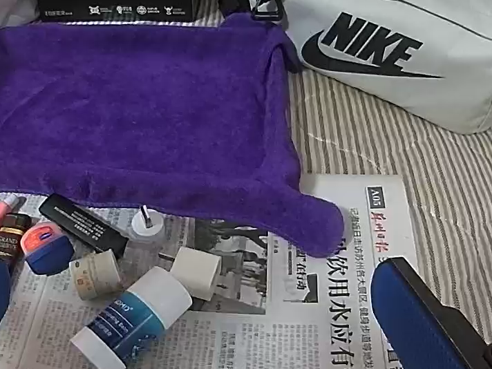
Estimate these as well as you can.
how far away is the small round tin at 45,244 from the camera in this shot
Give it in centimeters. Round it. 28 cm
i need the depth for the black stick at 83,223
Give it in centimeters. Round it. 31 cm
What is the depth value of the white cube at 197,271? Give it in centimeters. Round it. 26 cm
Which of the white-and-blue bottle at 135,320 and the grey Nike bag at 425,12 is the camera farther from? the grey Nike bag
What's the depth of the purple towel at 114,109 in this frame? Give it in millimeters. 407 mm
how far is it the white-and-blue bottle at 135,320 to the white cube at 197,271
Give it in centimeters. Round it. 5 cm
